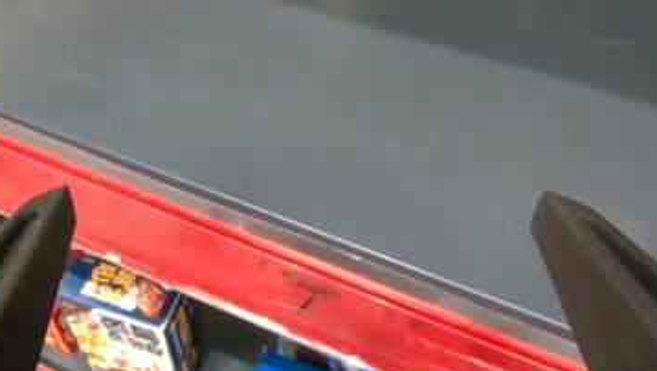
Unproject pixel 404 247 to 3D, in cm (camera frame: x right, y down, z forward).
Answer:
(3.0, 2.5, 24.3)

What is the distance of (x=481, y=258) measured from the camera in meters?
0.243

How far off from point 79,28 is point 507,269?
0.243 m

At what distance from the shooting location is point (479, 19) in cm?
34.7

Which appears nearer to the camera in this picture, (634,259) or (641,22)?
(634,259)

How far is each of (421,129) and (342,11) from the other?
95 millimetres

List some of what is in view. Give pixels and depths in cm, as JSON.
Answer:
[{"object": "dark grey metal shelf", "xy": [415, 100], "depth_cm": 30.1}]

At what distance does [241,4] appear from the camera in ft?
1.109

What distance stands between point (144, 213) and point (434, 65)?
16.5cm

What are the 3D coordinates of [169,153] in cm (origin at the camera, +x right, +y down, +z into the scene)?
(-7.1, -1.4, 26.4)

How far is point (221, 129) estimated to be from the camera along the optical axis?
27.6 centimetres

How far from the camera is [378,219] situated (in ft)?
0.825

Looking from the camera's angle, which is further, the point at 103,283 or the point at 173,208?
the point at 103,283

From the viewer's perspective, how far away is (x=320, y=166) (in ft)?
0.879

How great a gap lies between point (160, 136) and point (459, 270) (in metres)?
0.141

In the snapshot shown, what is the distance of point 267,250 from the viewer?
240 mm

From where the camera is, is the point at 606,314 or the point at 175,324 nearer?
the point at 606,314

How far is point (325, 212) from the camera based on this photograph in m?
0.251
